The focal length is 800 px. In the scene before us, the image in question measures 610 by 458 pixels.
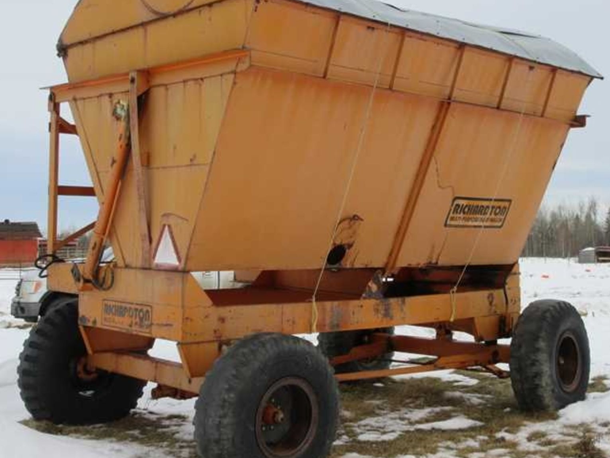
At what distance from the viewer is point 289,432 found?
5645mm

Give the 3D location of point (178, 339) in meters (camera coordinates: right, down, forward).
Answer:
(-0.87, 0.76, 5.58)

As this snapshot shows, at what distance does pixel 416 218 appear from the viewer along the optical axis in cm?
719

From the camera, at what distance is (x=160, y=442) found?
6558 mm

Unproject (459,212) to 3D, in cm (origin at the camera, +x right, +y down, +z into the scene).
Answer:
(147, -16, 761)

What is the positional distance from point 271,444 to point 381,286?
197 centimetres

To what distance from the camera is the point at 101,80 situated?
650 cm

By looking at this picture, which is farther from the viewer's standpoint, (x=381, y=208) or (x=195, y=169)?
(x=381, y=208)

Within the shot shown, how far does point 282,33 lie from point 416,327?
8.55 m

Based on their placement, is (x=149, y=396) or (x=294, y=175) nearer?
(x=294, y=175)

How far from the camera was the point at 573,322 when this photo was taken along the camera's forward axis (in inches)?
315

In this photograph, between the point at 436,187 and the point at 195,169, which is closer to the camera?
the point at 195,169

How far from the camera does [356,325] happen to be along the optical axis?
259 inches

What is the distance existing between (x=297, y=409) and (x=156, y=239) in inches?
63.9

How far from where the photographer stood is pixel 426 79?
670cm

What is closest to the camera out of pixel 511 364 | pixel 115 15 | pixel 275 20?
pixel 275 20

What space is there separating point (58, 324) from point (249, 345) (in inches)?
95.2

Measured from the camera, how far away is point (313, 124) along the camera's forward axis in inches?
236

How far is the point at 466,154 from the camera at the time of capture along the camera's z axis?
24.2 feet

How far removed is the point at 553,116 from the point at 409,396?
333 centimetres

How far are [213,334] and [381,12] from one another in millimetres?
2824

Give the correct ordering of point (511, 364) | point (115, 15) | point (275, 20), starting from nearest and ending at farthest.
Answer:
point (275, 20)
point (115, 15)
point (511, 364)

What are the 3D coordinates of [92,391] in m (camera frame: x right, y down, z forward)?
(-1.90, 1.45, 7.23)
